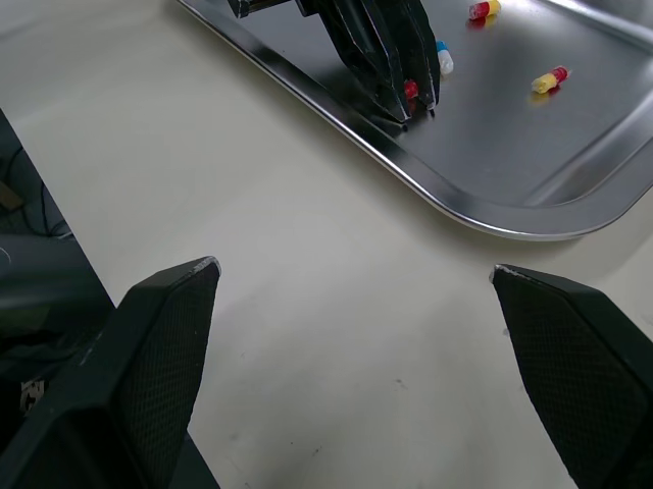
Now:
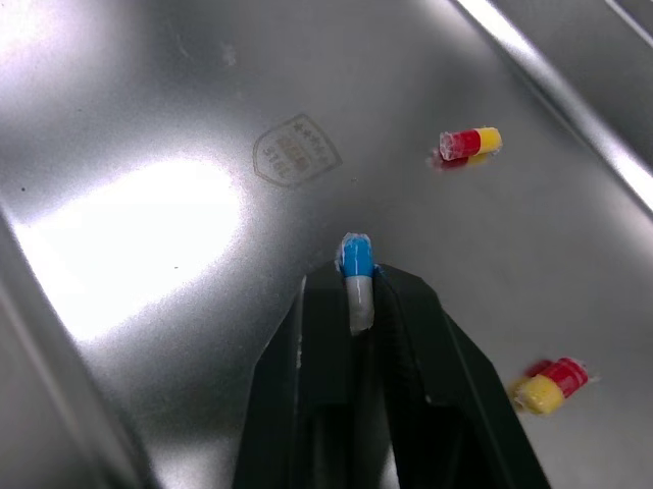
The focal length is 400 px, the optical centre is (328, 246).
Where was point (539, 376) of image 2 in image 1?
[547, 73]
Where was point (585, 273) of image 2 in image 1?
[570, 46]
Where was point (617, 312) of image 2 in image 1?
[593, 57]
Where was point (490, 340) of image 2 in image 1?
[520, 73]
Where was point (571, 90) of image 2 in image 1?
out of view
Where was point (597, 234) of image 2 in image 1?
[574, 32]
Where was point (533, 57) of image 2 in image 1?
out of view
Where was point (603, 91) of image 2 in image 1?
out of view
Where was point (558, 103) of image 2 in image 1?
out of view
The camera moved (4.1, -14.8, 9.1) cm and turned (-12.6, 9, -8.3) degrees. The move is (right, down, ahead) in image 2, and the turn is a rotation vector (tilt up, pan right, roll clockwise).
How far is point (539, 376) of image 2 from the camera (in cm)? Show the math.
In image 1: (547, 73)
Lens distortion: small
Corrected for the turn = (547, 73) rotated by (12.6, -9, 8.3) degrees = (520, 8)
Disparity in y = 8 − 376 = -368 px
Pixels from centre = 8 − 246 = -238 px
Depth = (focal length × move down − pixels from centre × move ahead) / disparity = (400 × (-14.8) − (-238) × 9.1) / (-368) = (-5920 − (-2165.8)) / (-368) = -3754.2 / (-368) = 10.2 cm
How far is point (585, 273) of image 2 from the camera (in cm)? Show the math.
In image 1: (570, 46)
Lens distortion: small
Corrected for the turn = (570, 46) rotated by (12.6, -9, 8.3) degrees = (549, -17)
Disparity in y = -17 − 273 = -290 px
Pixels from centre = -17 − 246 = -263 px
Depth = (focal length × move down − pixels from centre × move ahead) / disparity = (400 × (-14.8) − (-263) × 9.1) / (-290) = (-5920 − (-2393.3)) / (-290) = -3526.7 / (-290) = 12.2 cm
